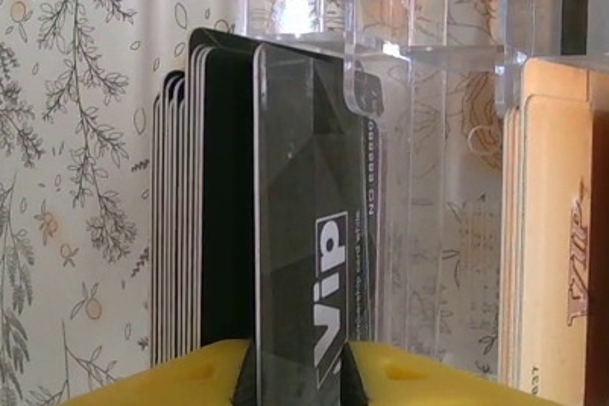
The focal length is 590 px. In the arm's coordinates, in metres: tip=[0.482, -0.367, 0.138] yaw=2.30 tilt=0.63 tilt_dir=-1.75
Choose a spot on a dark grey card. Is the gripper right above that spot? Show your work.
Dark grey card: pixel (307, 242)
Spot straight below the gripper: (300, 368)
Gap right in the image ≈ 0.000 m
Gap up in the image ≈ 0.019 m
Image right, in the arm's axes = (cos(yaw), sin(yaw)) = (cos(2.30), sin(2.30)) = (-0.666, 0.746)
Image up, in the arm's axes = (-sin(yaw), cos(yaw)) = (-0.746, -0.666)
Move = gap right · image right + gap up · image up = 0.000 · (-0.666, 0.746) + 0.019 · (-0.746, -0.666) = (-0.014, -0.013) m
New position = tip + move = (0.482, -0.367) + (-0.014, -0.013) = (0.468, -0.380) m
Distance to move = √((-0.014)² + (-0.013)²) = 0.019 m
Lined up (within 0.02 m)? 0.019 < 0.02, so yes
